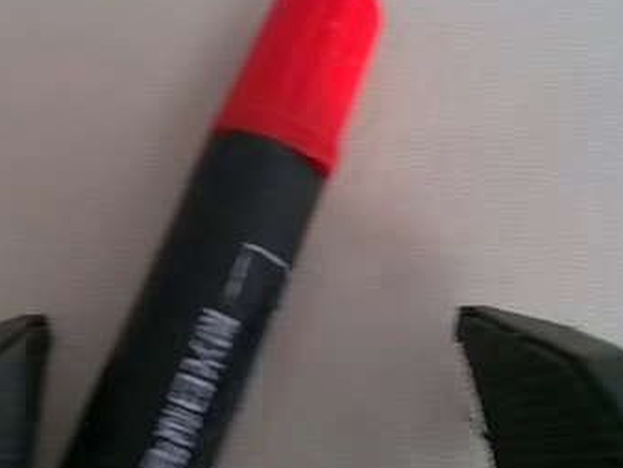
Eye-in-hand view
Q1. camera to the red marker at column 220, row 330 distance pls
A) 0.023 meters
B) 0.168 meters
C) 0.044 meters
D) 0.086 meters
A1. D) 0.086 meters

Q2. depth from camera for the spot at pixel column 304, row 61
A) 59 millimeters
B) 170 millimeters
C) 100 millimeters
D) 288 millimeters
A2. C) 100 millimeters

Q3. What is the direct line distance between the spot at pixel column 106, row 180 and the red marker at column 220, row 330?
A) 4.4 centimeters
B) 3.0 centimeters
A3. B) 3.0 centimeters

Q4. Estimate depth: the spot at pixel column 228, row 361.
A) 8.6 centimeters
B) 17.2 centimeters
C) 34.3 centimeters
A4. A) 8.6 centimeters

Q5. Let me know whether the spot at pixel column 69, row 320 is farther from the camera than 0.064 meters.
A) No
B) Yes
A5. B) Yes

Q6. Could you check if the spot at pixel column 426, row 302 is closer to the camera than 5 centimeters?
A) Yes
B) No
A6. B) No

